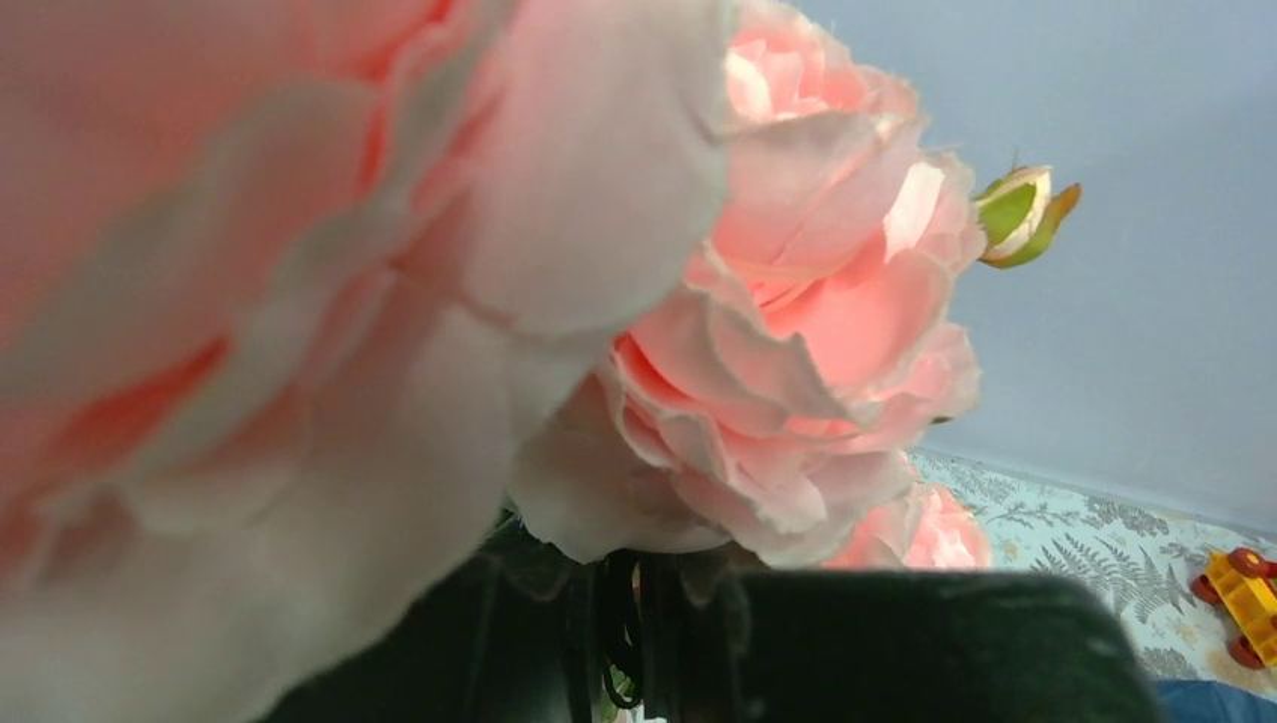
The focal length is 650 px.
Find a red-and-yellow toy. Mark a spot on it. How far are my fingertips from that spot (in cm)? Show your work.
Where the fingertips would meet: at (631, 450), depth ≈ 14.9 cm
Red-and-yellow toy: at (1243, 595), depth ≈ 59.0 cm
Ahead = object depth − fingertip depth = 59.0 − 14.9 = 44.1 cm
Right of the fingertips ≈ 55.5 cm
Down from the fingertips ≈ 19.0 cm
Distance = √(ahead² + right² + down²) = √(44.1² + 55.5² + 19.0²) = 73.4 cm
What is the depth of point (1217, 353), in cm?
60.0
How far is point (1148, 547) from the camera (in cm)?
67.2
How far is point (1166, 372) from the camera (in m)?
0.63
